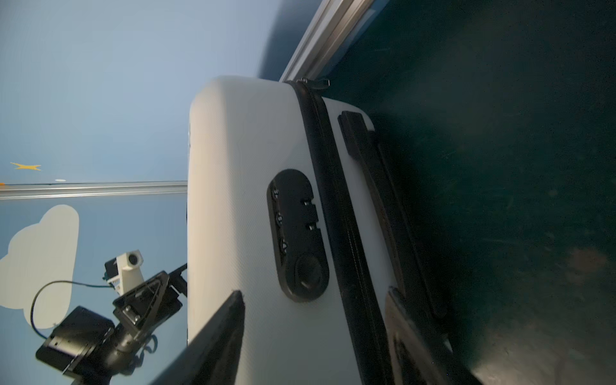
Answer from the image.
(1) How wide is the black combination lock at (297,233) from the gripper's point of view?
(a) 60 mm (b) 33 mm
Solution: b
